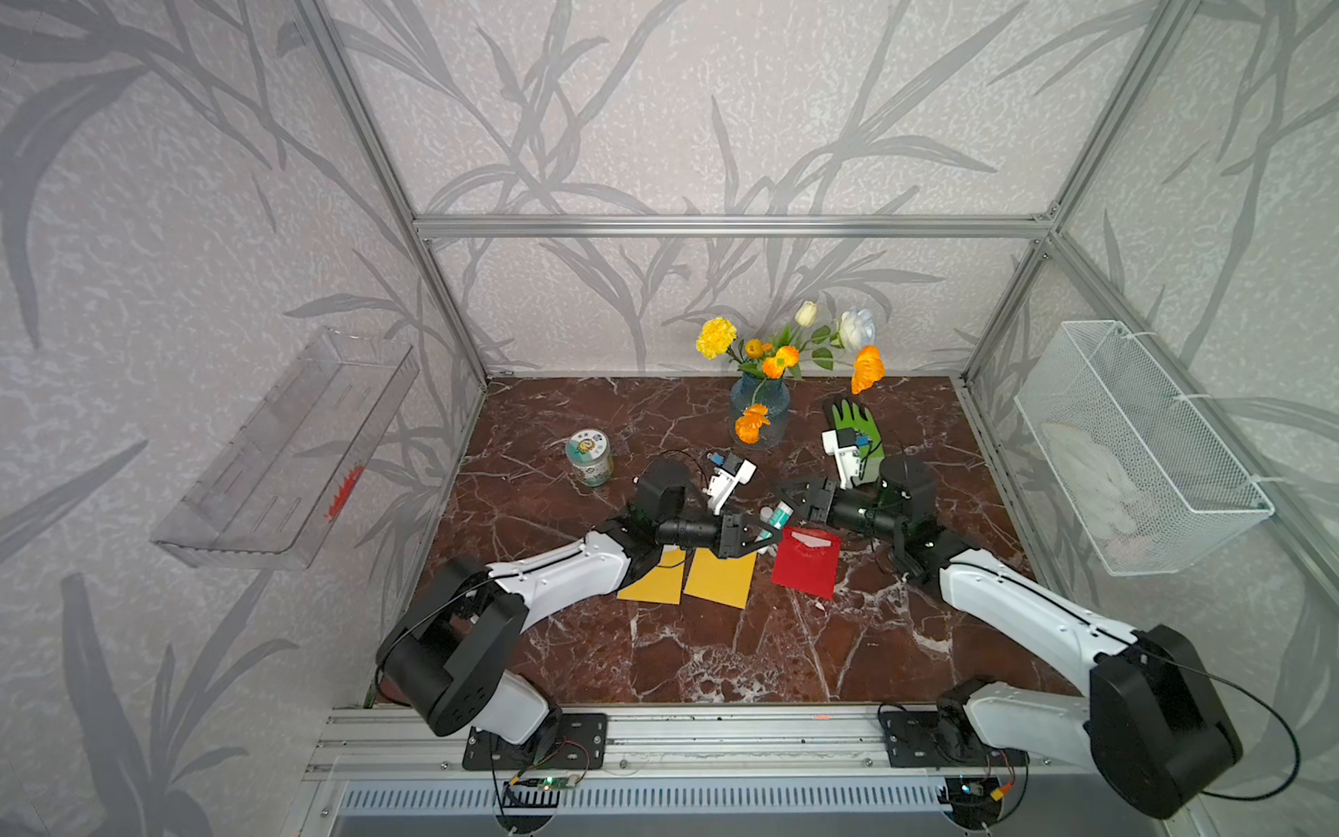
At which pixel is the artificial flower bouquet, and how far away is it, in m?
(853, 342), 0.832 m
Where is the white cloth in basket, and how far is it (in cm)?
(1092, 478), 78.3 cm
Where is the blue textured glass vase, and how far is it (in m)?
(773, 393), 1.014 m
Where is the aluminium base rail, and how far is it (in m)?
(339, 741), 0.762 m
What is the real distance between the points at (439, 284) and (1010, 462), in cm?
126.9
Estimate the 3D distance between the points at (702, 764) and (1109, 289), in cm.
98.1
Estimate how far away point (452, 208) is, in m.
0.952
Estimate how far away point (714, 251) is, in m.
1.030
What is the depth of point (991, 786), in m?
0.724
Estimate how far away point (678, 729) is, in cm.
77.1
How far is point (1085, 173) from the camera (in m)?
0.874
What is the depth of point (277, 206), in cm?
68.6
